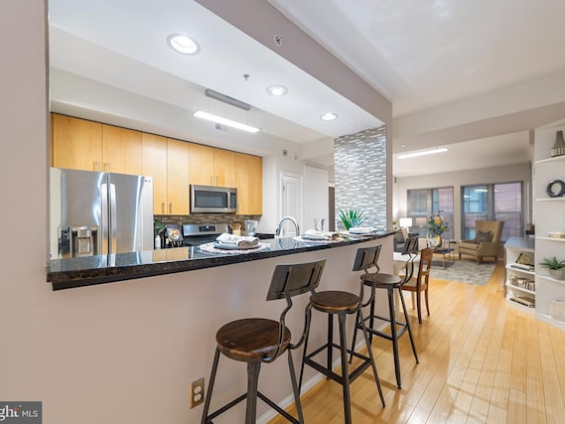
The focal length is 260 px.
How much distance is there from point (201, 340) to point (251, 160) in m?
3.48

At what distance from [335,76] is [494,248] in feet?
22.0

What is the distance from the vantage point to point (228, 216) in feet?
14.2

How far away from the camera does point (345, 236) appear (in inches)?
91.0

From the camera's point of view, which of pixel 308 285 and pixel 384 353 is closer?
pixel 308 285

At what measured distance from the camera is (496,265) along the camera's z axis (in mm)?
6105

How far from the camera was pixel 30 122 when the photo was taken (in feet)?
2.72

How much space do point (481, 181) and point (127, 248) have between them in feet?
28.2

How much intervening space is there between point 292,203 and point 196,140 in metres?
1.97

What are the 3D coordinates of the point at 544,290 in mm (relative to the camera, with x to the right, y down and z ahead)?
(3088, 924, 2921)

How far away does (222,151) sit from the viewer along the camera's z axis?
4.00 metres

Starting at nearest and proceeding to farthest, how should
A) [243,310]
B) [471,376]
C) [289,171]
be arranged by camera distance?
[243,310] < [471,376] < [289,171]

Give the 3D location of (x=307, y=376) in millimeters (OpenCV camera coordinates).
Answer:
(185, 1215, 1888)

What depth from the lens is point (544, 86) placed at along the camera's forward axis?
7.87 feet

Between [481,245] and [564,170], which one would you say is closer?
[564,170]

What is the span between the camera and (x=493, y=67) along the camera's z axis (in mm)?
2261

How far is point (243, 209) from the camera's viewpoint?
429 cm

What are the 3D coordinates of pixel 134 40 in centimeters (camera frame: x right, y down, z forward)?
(-84, -98, 149)

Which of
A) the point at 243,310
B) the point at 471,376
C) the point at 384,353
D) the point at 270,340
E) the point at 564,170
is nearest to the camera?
the point at 270,340

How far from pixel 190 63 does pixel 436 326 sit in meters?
3.50

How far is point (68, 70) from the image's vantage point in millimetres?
2449

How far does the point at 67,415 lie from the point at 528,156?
326 inches

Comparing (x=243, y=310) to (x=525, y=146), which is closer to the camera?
(x=243, y=310)
